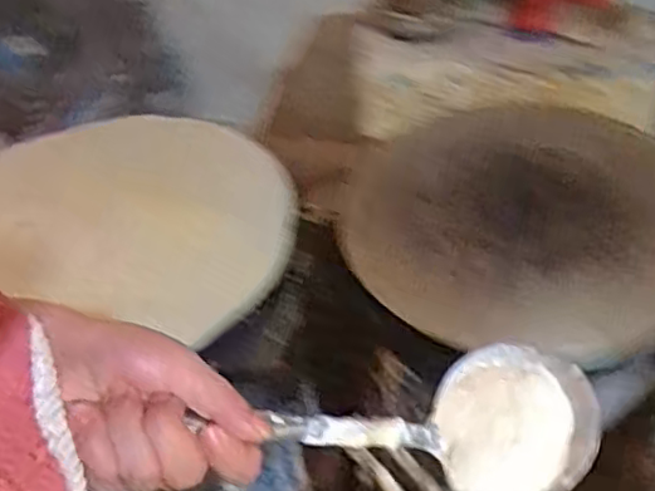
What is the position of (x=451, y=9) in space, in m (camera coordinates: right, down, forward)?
(0.177, -0.336, 1.034)

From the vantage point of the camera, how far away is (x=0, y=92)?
1.354 meters

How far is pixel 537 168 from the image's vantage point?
857 mm

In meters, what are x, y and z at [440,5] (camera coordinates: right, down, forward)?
(0.160, -0.340, 1.031)

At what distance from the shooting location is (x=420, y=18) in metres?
1.004

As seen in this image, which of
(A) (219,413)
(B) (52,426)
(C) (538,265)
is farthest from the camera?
(C) (538,265)

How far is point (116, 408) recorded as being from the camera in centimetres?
33.6

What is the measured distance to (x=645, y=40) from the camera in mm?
978

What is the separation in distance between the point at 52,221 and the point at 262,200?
224 millimetres

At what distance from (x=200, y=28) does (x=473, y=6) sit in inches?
30.67

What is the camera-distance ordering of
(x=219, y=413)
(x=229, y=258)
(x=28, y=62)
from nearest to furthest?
(x=219, y=413) → (x=229, y=258) → (x=28, y=62)

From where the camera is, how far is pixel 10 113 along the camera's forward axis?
4.496 feet

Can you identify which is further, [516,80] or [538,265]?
[516,80]

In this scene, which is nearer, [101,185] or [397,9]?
[101,185]

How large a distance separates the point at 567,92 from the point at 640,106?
0.330 ft

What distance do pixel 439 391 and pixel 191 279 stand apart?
0.419 metres

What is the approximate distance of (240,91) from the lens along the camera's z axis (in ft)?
5.456

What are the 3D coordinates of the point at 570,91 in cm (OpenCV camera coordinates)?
(32.1, -20.5, 95.6)

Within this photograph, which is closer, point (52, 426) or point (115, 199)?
point (52, 426)

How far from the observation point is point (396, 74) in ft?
3.249

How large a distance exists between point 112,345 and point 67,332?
0.85 inches

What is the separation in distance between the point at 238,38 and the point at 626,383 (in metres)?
1.183

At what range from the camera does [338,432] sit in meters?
0.394
